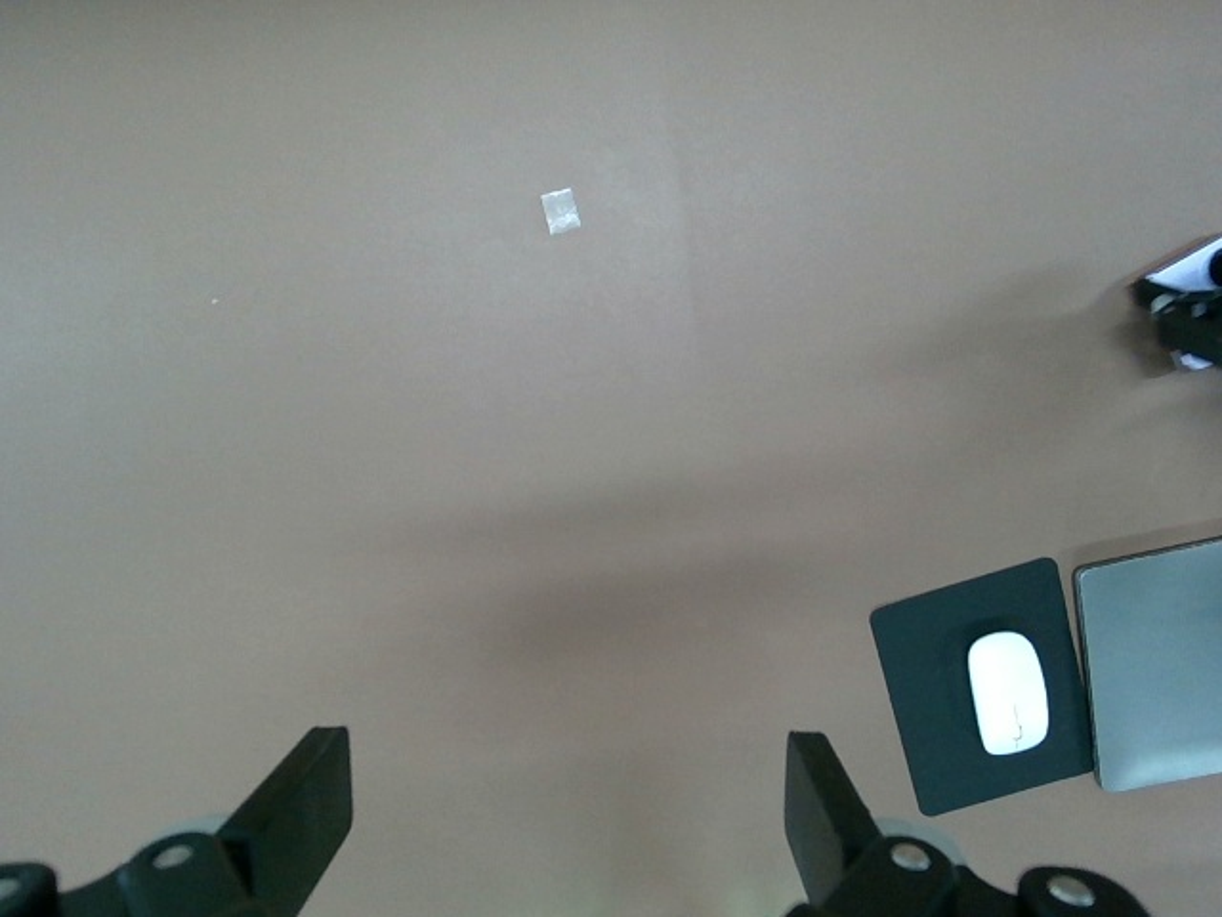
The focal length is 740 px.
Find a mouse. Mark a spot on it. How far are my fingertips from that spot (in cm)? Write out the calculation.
Where the fingertips would meet: pixel (570, 746), depth ≈ 16.4 cm
Mouse: pixel (1003, 663), depth ≈ 61.6 cm
Ahead = object depth - fingertip depth = 61.6 - 16.4 = 45.2 cm
Right of the fingertips ≈ 33.4 cm
Down from the fingertips ≈ 10.3 cm
Distance = sqrt(ahead^2 + right^2 + down^2) = sqrt(45.2^2 + 33.4^2 + 10.3^2) = 57.1 cm
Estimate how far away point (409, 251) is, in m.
0.570
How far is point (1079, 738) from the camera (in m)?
0.643
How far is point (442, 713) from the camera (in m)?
0.638
